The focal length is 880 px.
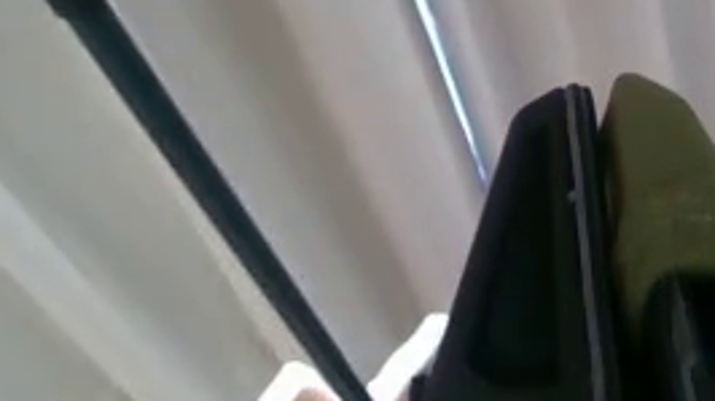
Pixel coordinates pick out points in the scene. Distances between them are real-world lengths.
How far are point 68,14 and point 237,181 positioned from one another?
0.429 m

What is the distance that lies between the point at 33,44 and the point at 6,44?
0.020 metres

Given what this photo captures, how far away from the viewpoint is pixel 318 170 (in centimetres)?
94.2

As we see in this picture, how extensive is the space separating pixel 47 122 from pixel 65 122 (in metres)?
0.015

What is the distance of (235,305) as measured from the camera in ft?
3.565

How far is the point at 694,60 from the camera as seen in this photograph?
85.6 centimetres

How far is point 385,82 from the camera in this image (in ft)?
2.697

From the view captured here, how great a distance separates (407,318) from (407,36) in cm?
47.7

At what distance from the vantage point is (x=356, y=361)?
1135 millimetres

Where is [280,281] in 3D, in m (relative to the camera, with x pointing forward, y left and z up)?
(0.640, 0.050, -0.054)

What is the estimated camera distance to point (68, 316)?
1087mm

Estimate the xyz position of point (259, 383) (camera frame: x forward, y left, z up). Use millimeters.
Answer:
(1196, 119, -232)

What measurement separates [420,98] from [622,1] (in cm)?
20.7

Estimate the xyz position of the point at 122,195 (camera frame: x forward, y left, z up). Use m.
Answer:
(0.938, 0.226, 0.008)

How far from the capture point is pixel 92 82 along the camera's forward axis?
0.822 m

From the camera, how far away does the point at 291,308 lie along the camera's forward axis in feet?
2.157

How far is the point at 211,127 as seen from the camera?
84.1 cm

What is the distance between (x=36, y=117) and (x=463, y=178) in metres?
0.395
